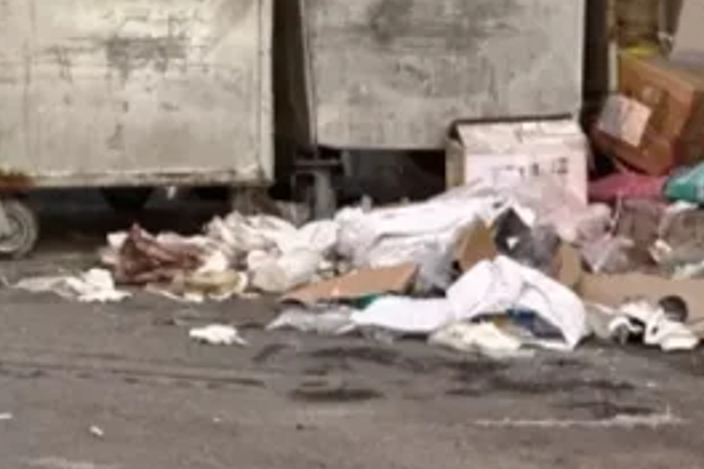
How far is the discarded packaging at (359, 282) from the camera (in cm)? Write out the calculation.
Endpoints: (284, 296), (416, 276)
True size ≈ 32.6 cm
Size in the image = √((416 − 284)² + (296 − 276)²) = 134 px
Focal length ≈ 3300 px
Depth = focal length × true size ÷ size in the image = 3300 × 32.6 ÷ 134 = 802.8 cm
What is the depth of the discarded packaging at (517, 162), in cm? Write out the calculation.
Endpoints: (445, 148), (590, 162)
True size ≈ 39.5 cm
Size in the image = √((590 − 445)² + (162 − 148)²) = 146 px
Depth = focal length × true size ÷ size in the image = 3300 × 39.5 ÷ 146 = 892.8 cm
